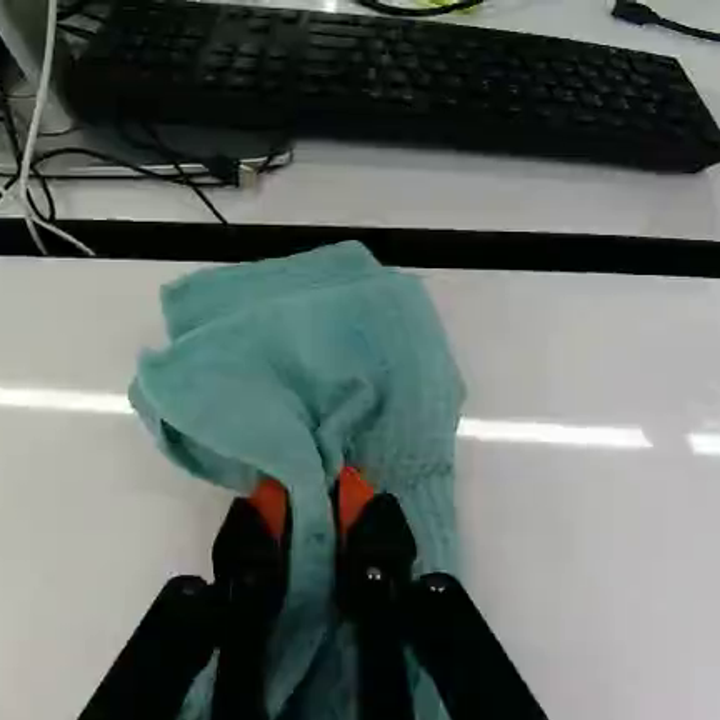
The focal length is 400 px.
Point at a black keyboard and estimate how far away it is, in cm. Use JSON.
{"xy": [395, 80], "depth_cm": 26.1}
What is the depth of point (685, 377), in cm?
23.0
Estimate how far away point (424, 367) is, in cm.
17.8
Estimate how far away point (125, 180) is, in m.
0.274
